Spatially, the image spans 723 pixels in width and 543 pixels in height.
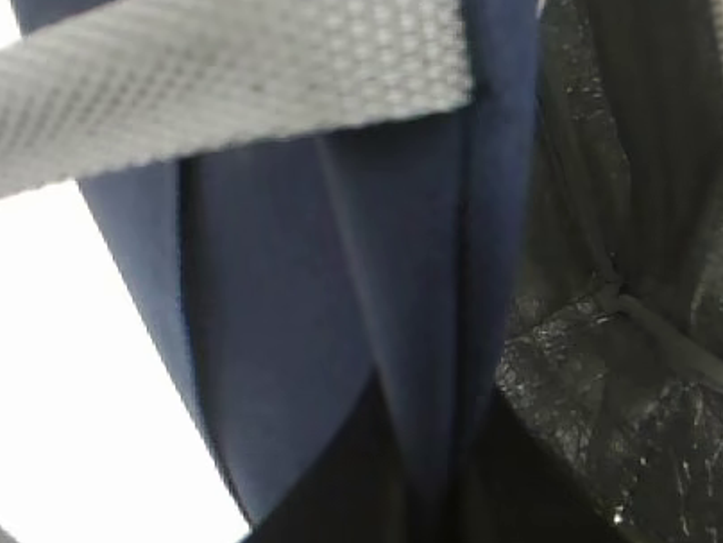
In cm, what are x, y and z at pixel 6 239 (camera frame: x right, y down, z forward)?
(-11.1, -1.0, 28.5)

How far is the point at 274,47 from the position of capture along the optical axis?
80mm

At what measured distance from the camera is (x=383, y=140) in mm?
85

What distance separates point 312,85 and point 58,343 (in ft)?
0.791

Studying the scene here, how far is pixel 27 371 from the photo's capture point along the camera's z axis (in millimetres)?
299

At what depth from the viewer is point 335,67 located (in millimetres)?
80

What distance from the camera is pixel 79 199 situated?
0.288 meters

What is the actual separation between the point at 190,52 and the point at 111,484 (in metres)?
0.263

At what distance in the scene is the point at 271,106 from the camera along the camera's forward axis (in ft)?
0.270

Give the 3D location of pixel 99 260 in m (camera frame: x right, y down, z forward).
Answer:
(-0.085, -0.004, 0.294)

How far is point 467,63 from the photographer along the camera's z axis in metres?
0.079

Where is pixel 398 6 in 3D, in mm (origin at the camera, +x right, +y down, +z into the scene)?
(3, -24, 77)

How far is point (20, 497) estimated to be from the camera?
0.310 m

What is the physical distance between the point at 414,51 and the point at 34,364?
25.2 centimetres

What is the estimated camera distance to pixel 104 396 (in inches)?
12.13
